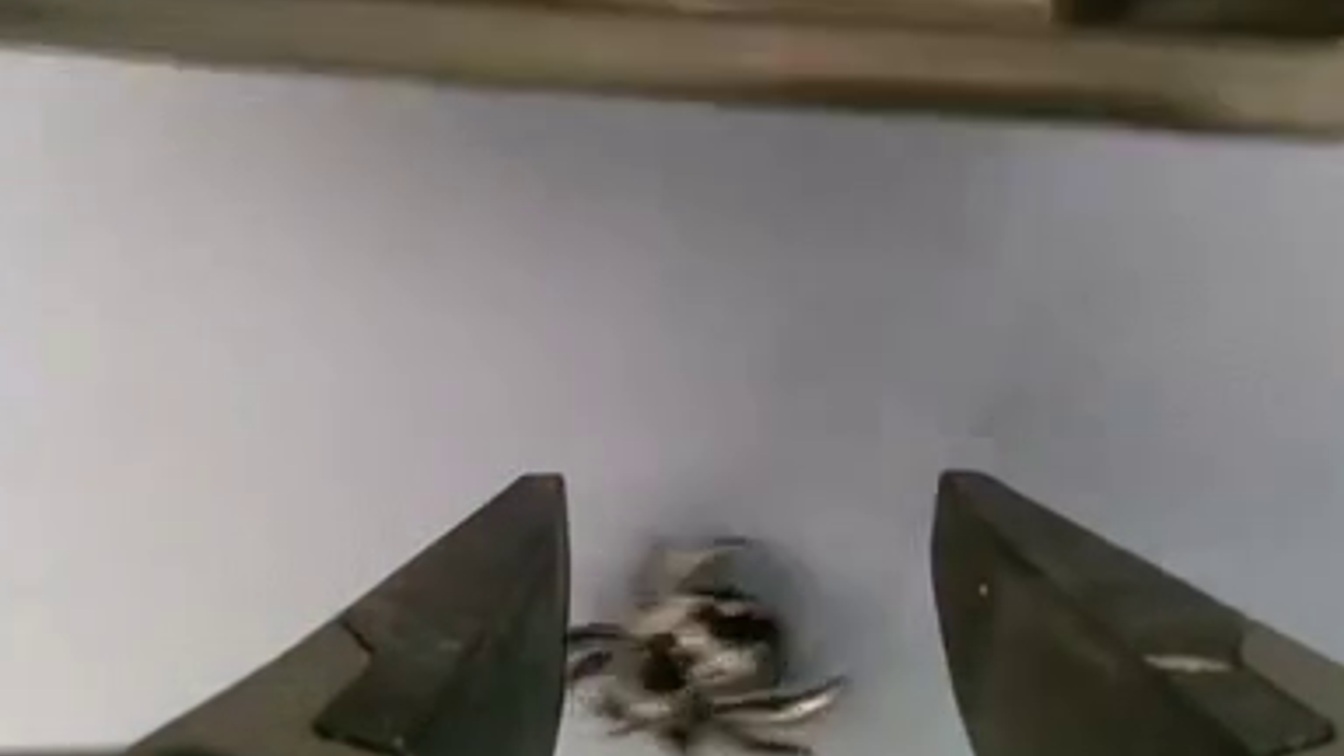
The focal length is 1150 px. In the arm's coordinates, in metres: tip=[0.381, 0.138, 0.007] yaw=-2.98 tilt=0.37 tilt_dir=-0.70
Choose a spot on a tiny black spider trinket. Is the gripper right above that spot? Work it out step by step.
Tiny black spider trinket: pixel (712, 663)
Going straight down, the gripper lands at: (782, 500)
Error right in the picture ~ -0.007 m
Error up in the picture ~ -0.017 m
Picture right, in the arm's axes = (cos(yaw), sin(yaw)) = (cos(-2.98), sin(-2.98)) = (-0.987, -0.161)
Picture up, in the arm's axes = (-sin(yaw), cos(yaw)) = (0.161, -0.987)
Move = error right * picture right + error up * picture up = -0.007 * (-0.987, -0.161) + (-0.017) * (0.161, -0.987) = (0.004, 0.018) m
New position = tip + move = (0.381, 0.138) + (0.004, 0.018) = (0.385, 0.156) m
Length of the move = sqrt(0.004**2 + 0.018**2) = 0.018 m
Lined up (within 0.02 m)? 0.018 < 0.02, so yes
